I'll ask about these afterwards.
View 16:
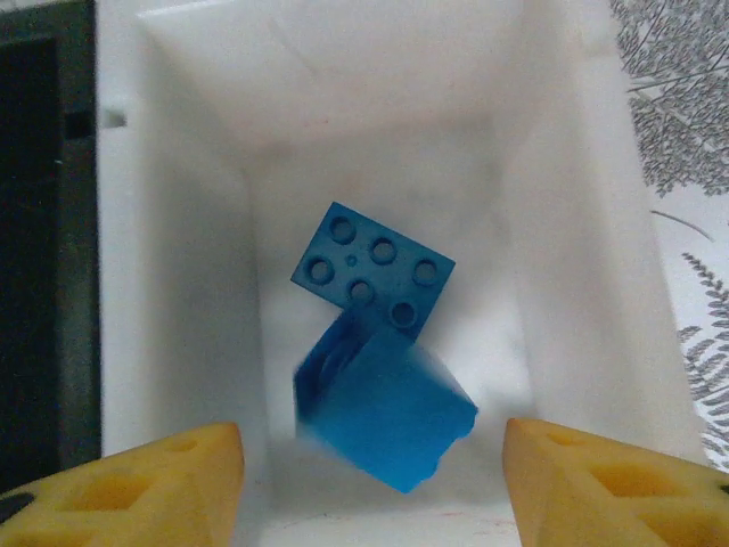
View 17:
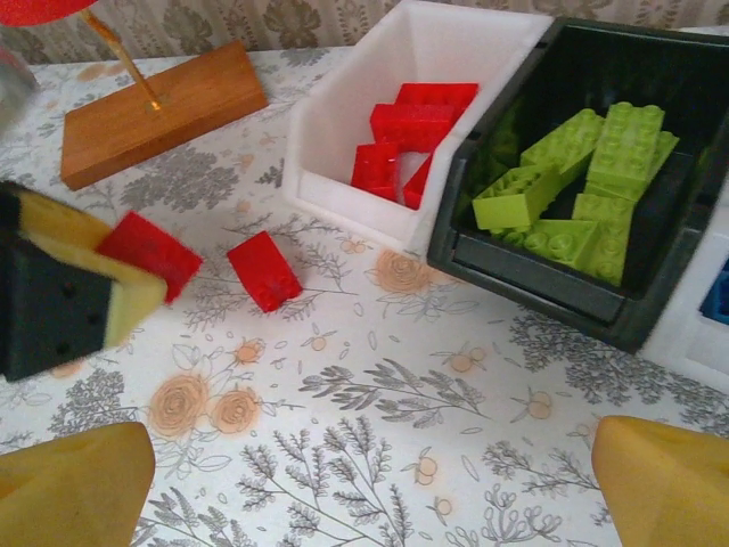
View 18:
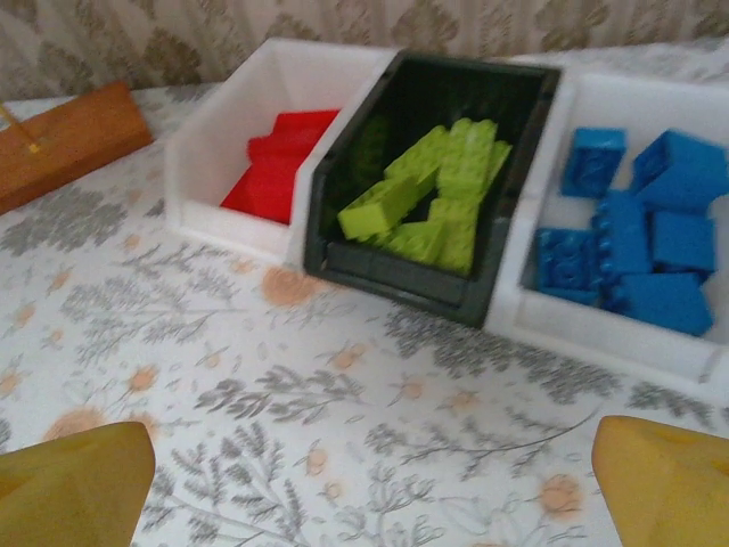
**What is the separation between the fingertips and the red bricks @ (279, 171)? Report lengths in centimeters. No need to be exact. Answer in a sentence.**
The distance separating the red bricks @ (279, 171) from the fingertips is 27 cm.

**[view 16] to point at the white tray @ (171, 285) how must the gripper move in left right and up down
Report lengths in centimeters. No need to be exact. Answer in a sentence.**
Pointing the fingers straight at the white tray @ (171, 285) calls for a shift of 5 cm left and 2 cm up.

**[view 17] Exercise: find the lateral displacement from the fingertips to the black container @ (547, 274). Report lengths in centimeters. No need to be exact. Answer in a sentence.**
Taken left-right from the claw, the black container @ (547, 274) is located 9 cm right.

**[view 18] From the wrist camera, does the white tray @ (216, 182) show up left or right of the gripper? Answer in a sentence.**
To line up with the white tray @ (216, 182), the gripper must shift left.

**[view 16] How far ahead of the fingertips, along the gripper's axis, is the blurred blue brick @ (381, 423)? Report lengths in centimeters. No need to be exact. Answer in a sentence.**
The approach-axis offset between the TCP and the blurred blue brick @ (381, 423) is 2 cm.

